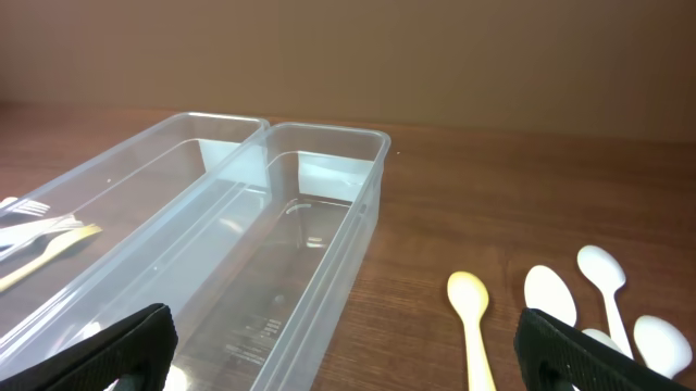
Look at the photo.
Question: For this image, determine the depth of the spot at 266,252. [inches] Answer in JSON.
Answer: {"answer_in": 14.2}

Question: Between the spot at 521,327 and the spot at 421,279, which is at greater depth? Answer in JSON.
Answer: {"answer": "spot at 421,279"}

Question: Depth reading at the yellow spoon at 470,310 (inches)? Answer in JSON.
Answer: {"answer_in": 11.3}

